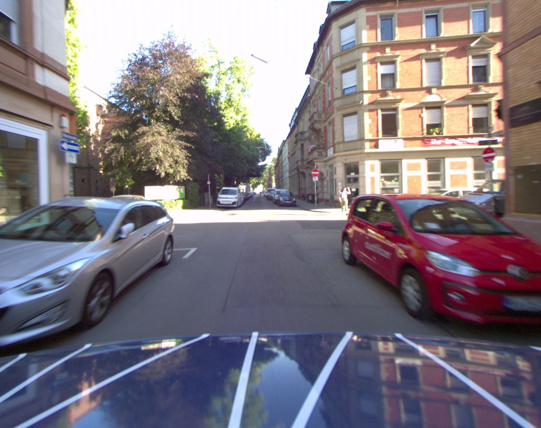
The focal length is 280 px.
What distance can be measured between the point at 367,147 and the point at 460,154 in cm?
634

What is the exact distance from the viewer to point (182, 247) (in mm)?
8713

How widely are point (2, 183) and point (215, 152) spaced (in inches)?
855

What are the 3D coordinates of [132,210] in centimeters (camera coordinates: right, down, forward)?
(-249, -6, 484)

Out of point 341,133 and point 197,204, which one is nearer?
point 341,133

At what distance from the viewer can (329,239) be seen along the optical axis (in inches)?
378

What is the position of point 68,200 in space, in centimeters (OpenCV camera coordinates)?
(-580, -39, 762)

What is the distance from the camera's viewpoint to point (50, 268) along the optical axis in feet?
9.94

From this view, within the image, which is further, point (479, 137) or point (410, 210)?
point (479, 137)

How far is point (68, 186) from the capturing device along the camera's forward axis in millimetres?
7595

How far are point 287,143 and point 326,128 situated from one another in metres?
34.0

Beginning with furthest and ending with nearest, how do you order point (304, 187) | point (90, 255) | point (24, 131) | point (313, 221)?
point (304, 187)
point (313, 221)
point (24, 131)
point (90, 255)

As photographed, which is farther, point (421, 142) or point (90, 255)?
point (421, 142)

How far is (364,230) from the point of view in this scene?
4.84 meters

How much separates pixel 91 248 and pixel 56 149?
5.66m

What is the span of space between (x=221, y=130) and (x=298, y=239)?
24.2 meters

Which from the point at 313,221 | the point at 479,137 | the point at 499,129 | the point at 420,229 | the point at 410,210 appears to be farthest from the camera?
the point at 479,137

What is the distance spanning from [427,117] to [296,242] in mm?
17044

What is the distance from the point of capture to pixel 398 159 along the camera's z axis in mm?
20386

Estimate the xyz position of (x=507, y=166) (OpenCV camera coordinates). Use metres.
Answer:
(5.78, -1.19, 7.10)

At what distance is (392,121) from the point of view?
2365 cm

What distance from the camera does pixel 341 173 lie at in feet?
71.8

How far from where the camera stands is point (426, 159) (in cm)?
2023
